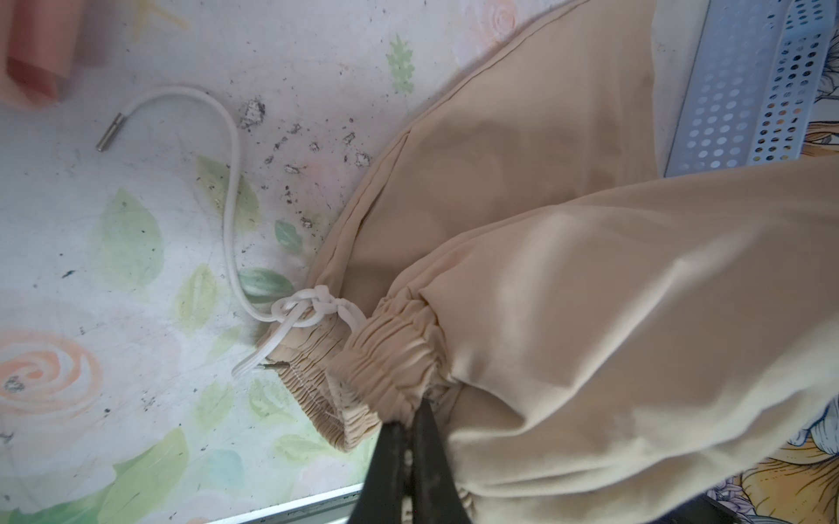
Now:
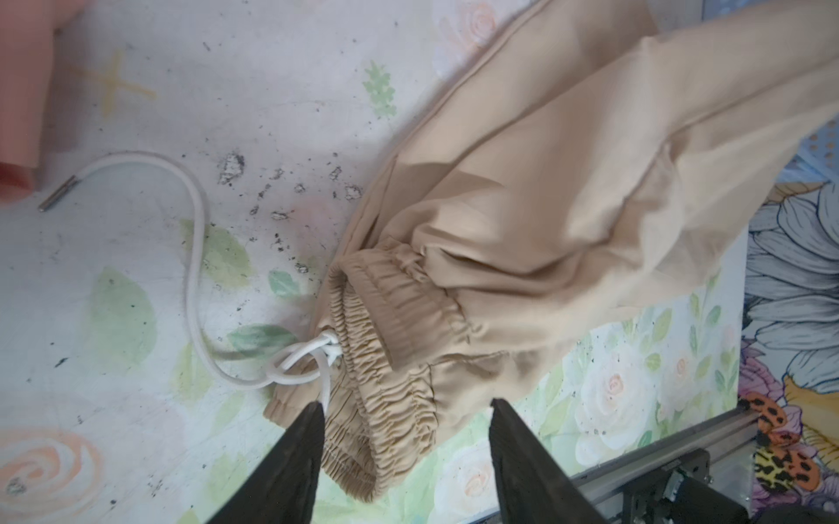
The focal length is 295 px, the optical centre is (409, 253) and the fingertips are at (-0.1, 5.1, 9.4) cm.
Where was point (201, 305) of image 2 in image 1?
[209, 242]
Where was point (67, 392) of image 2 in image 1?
[71, 303]
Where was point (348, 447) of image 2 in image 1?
[325, 391]
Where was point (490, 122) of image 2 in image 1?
[496, 117]
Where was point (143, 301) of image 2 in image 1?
[153, 229]
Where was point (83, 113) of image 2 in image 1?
[113, 30]
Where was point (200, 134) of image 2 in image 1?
[225, 75]
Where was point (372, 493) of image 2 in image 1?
[343, 440]
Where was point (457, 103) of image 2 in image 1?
[469, 92]
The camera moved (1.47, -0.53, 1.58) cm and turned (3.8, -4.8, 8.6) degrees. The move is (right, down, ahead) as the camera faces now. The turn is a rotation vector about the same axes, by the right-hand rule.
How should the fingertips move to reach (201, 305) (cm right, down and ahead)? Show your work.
Match in image 1: (209, 242)
Lens distortion: small
With the camera's turn undone = (209, 242) rotated by (-3.8, 4.8, -8.6) degrees = (245, 288)
Parallax in x = 245 - 201 = 44 px
Pixels from centre = 245 - 409 = -164 px
Depth = (focal length * move right - pixels from centre * move ahead) / parallax = (295 * 1.47 - (-164) * 1.58) / 44 = (433.65 - (-259.12)) / 44 = 692.77 / 44 = 15.7 cm
Right of the camera = (x - centre x) * depth / focal length = (201 - 409) * 15.7 / 295 = -11.1 cm
Down from the camera = (y - centre y) * depth / focal length = (305 - 253) * 15.7 / 295 = 2.8 cm
From the fingertips = (right, down, depth) - fingertips = (-11.1, 2.8, 15.7) - (-0.1, 5.1, 9.4) = (-11.0, -2.3, 6.3) cm
Would the fingertips close on that exact spot? no
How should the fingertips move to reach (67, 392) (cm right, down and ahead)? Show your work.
Match in image 1: (71, 303)
Lens distortion: small
With the camera's turn undone = (71, 303) rotated by (-3.8, 4.8, -8.6) degrees = (129, 363)
Parallax in x = 129 - 67 = 62 px
Pixels from centre = 129 - 409 = -280 px
Depth = (focal length * move right - pixels from centre * move ahead) / parallax = (295 * 1.47 - (-280) * 1.58) / 62 = (433.65 - (-442.4)) / 62 = 876.05 / 62 = 14.1 cm
Right of the camera ≈ -16.4 cm
Down from the camera ≈ 6.3 cm
From the fingertips = (right, down, depth) - fingertips = (-16.4, 6.3, 14.1) - (-0.1, 5.1, 9.4) = (-16.3, 1.2, 4.7) cm
Would the fingertips close on that exact spot? no
